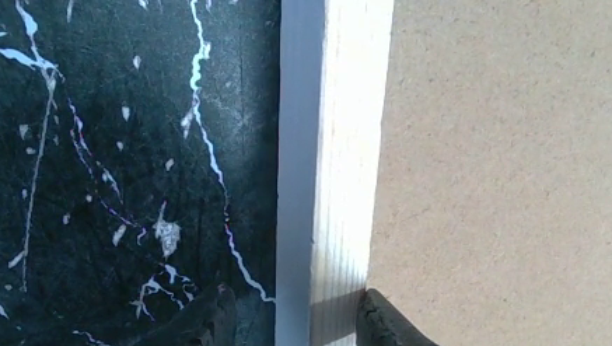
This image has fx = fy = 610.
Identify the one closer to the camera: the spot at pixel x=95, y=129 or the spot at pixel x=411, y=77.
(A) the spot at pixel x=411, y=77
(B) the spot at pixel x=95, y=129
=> B
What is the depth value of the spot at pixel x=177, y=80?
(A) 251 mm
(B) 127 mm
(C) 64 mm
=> B
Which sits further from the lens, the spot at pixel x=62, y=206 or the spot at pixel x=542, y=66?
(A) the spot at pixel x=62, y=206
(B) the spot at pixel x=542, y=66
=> B
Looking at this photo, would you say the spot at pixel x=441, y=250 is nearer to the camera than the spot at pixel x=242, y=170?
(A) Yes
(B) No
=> B
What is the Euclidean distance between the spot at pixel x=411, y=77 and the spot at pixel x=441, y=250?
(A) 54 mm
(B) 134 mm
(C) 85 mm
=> A
